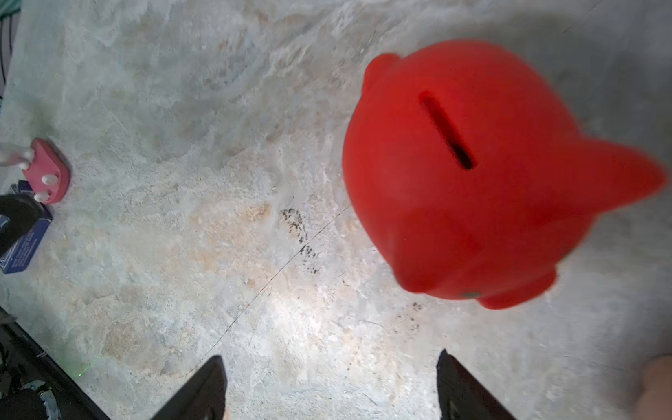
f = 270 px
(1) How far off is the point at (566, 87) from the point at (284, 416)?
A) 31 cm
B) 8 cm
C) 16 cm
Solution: A
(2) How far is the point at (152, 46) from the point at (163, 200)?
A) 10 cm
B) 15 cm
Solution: B
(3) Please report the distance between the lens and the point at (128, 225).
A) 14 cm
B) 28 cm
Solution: B
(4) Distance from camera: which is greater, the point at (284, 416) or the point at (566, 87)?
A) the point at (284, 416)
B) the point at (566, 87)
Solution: A
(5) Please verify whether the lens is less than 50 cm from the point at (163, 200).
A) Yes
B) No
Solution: A
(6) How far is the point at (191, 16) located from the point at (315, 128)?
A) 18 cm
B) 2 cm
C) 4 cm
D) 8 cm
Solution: A
